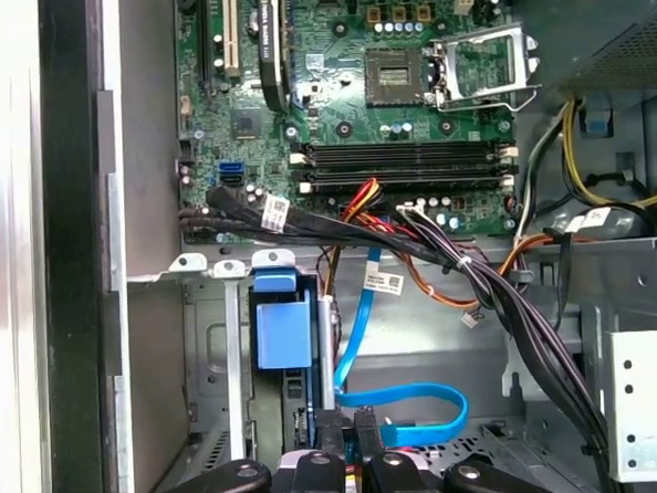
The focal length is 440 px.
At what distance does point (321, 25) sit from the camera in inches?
12.72

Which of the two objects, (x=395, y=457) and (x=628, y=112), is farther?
(x=628, y=112)

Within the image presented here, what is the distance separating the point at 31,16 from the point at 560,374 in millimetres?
434

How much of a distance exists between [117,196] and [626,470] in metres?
0.228

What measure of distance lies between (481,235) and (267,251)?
0.207m

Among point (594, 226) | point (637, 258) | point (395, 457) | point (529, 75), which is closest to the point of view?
point (395, 457)

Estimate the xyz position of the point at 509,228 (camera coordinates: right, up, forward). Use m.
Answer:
(0.131, 0.013, 0.321)

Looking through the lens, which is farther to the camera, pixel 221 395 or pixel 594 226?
pixel 221 395

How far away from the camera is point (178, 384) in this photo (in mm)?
296

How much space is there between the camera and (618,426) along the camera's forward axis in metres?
0.176

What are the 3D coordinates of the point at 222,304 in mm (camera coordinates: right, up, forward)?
(-78, -43, 323)

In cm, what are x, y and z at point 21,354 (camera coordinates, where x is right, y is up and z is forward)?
(-23.2, -8.2, 32.3)

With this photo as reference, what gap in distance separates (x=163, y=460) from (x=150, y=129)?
0.195m

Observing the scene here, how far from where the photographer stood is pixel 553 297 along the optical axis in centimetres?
26.9

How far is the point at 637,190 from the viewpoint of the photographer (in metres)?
0.334

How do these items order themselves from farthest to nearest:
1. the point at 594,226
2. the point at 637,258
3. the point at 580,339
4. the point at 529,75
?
the point at 580,339 → the point at 529,75 → the point at 594,226 → the point at 637,258

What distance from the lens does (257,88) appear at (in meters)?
0.319

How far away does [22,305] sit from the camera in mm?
324

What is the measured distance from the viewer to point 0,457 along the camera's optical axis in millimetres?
320

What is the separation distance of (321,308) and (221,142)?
181 mm

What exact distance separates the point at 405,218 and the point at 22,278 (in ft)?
0.941

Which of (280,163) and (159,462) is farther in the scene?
(280,163)

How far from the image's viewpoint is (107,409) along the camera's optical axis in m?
0.158
